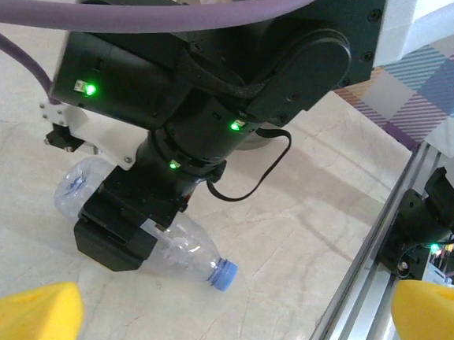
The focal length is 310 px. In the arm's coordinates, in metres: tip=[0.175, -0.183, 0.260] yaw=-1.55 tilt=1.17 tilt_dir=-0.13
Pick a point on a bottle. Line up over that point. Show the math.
Bottle: pixel (185, 253)
Going straight down, the gripper lands: below the picture
Gap right in the picture ≈ 0.019 m
Gap up in the picture ≈ 0.116 m
Picture right, in the arm's axes = (cos(yaw), sin(yaw)) = (cos(-1.55), sin(-1.55)) = (0.021, -1.000)
Picture up, in the arm's axes = (-sin(yaw), cos(yaw)) = (1.000, 0.021)
Move = gap right × picture right + gap up × picture up = 0.019 × (0.021, -1.000) + 0.116 × (1.000, 0.021) = (0.116, -0.017) m
New position = tip + move = (0.175, -0.183) + (0.116, -0.017) = (0.291, -0.200) m
Length of the move = √(0.116² + (-0.017)²) = 0.117 m
Lined up already (within 0.02 m)? 0.117 ≥ 0.02, so no
